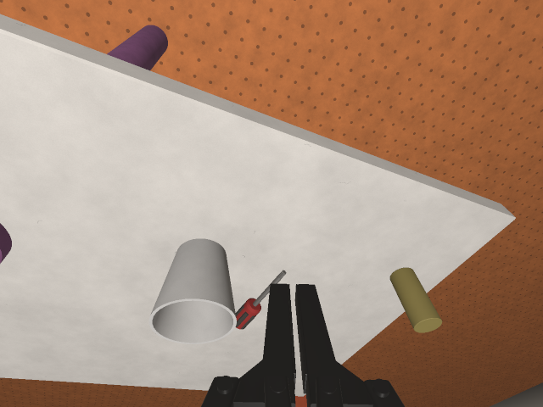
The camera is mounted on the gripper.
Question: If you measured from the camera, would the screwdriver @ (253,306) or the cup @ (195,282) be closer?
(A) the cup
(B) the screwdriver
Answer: (A)

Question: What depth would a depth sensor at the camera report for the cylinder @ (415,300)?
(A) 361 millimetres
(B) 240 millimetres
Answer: (A)

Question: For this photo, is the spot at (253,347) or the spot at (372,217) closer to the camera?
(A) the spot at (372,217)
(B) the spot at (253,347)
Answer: (A)

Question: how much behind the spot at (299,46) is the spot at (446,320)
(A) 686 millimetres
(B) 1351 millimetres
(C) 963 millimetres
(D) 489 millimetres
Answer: (B)

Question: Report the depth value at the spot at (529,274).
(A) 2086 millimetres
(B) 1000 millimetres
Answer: (A)

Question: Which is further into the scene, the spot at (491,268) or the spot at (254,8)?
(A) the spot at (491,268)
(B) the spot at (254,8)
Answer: (A)

